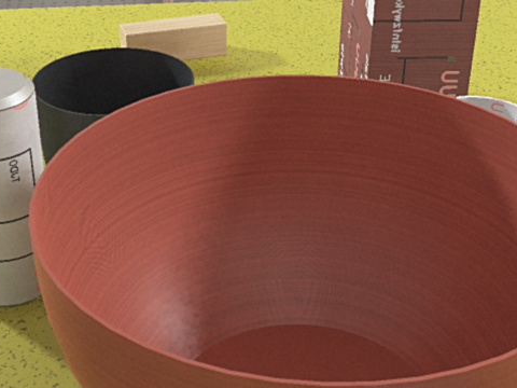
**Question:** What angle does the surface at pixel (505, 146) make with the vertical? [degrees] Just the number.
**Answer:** 1

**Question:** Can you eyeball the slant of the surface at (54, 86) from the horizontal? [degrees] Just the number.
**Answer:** 88

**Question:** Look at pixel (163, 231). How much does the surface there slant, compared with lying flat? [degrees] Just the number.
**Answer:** 66

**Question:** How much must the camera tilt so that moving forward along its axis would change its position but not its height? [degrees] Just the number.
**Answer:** 31

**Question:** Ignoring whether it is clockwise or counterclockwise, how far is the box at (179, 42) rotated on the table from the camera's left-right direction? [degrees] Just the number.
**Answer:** 19

